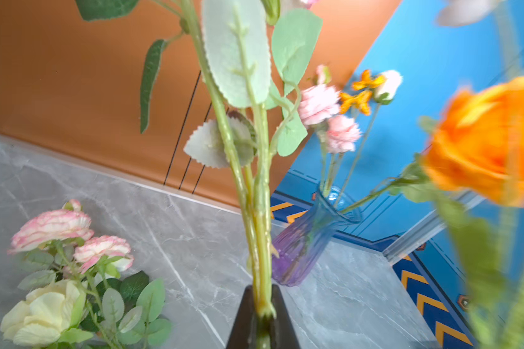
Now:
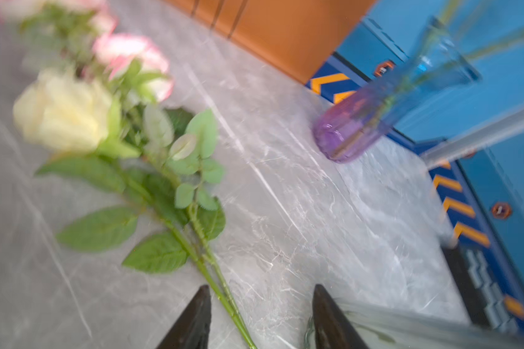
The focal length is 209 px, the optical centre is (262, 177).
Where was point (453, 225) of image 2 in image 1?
[432, 326]
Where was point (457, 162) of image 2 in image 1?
[415, 255]
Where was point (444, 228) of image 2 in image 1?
[420, 332]
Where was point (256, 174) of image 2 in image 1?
[204, 321]
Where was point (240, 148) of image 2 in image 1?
[190, 297]
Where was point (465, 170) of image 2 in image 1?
[423, 263]
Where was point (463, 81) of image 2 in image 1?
[348, 224]
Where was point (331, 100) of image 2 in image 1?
[286, 221]
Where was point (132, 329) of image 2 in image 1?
out of view
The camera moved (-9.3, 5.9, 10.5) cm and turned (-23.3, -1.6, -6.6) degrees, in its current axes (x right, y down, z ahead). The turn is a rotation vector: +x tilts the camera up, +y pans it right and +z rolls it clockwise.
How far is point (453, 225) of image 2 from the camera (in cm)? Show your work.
Match in image 1: (432, 326)
Lens distortion: small, but non-square pixels can throw off triangulation
Depth ~ 68.1 cm
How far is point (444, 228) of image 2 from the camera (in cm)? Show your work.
Match in image 1: (420, 332)
Lens distortion: small, but non-square pixels can throw off triangulation
Depth ~ 59.0 cm
